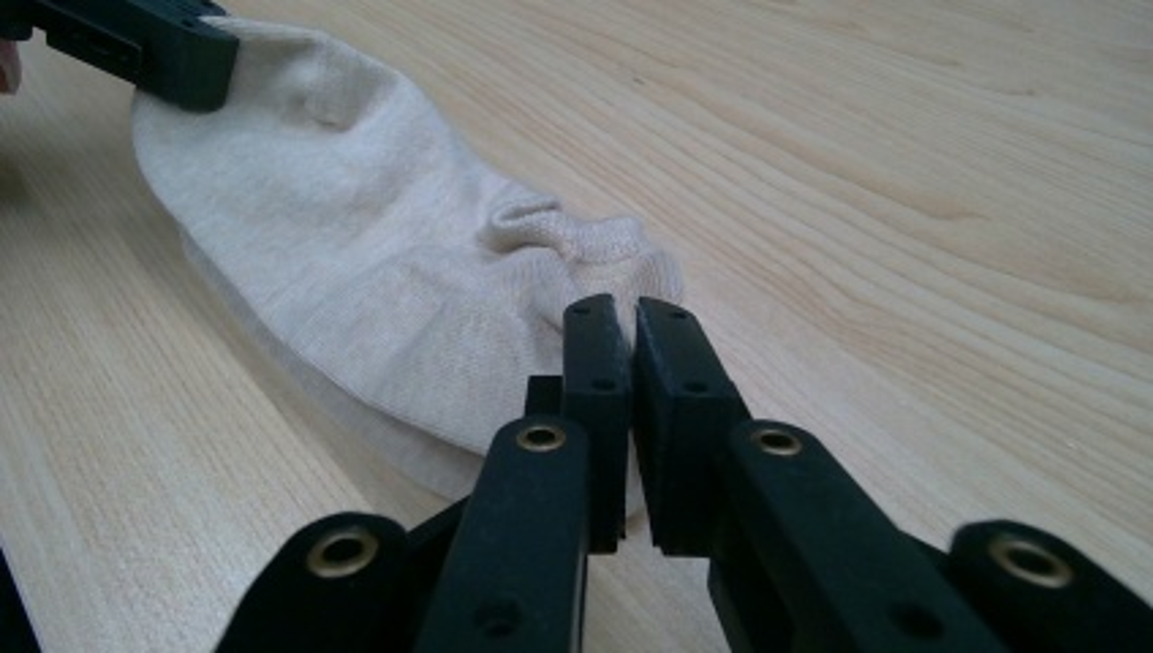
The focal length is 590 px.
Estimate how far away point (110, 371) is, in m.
0.156
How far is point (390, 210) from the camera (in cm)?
16.5
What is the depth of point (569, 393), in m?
0.077
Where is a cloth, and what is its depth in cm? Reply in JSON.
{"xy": [398, 268], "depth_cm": 13.7}
